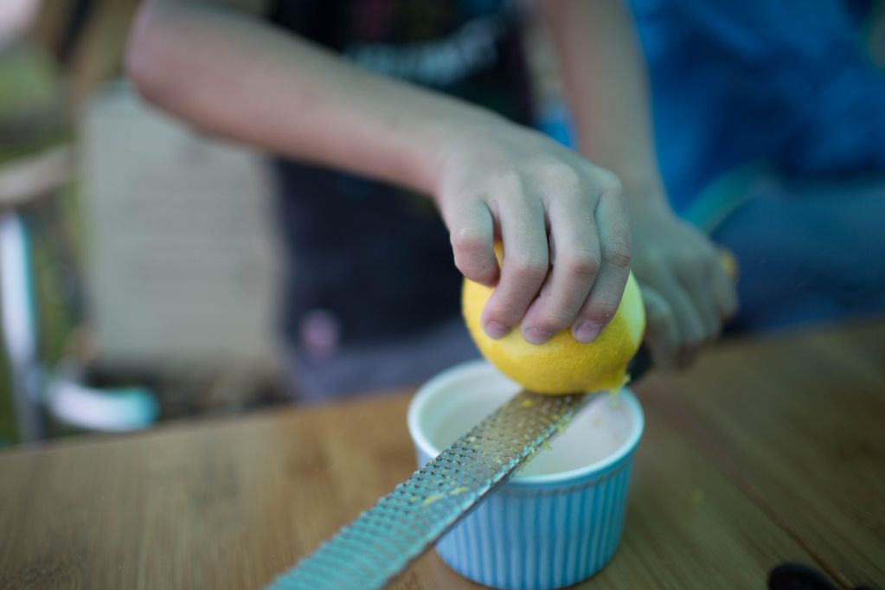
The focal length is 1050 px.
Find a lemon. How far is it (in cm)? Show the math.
Pixel: (562, 347)
Endpoints: (473, 340), (635, 352)
Size in pixels = sqrt((635 - 473)^2 + (352 - 340)^2) = 162 px
True size: about 6.1 cm
Depth = focal length * true size / size in pixels = 1050 * 6.1 / 162 = 39.5 cm
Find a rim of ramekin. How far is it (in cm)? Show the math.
Pixel: (517, 477)
Endpoints: (410, 403), (627, 455)
Size in pixels = sqrt((627 - 410)^2 + (455 - 403)^2) = 223 px
True size: about 8.7 cm
Depth = focal length * true size / size in pixels = 1050 * 8.7 / 223 = 41.0 cm
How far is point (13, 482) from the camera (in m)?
0.469
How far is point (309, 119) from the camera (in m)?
0.477
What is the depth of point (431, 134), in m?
0.433
